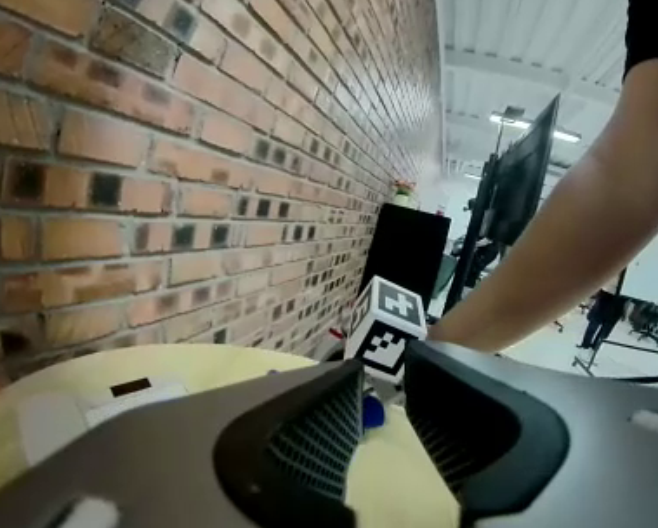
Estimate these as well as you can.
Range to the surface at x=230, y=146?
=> Close to 44.4 cm.
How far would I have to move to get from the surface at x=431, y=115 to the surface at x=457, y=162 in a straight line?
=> I'd say 192.4 cm.
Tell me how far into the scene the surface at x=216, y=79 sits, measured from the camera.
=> I'd say 35.4 cm.
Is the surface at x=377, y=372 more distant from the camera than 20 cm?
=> Yep
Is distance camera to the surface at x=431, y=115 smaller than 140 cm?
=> Nope
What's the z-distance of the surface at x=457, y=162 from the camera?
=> Somewhere near 371.6 cm.
